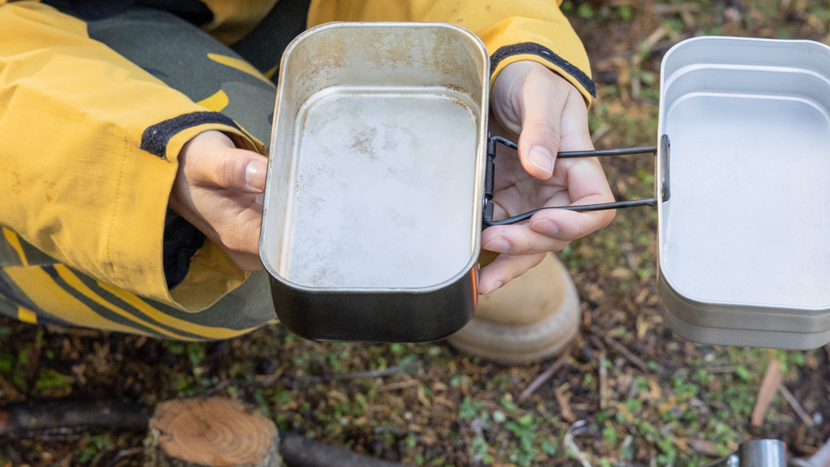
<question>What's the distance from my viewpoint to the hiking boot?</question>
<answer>82.6 cm</answer>
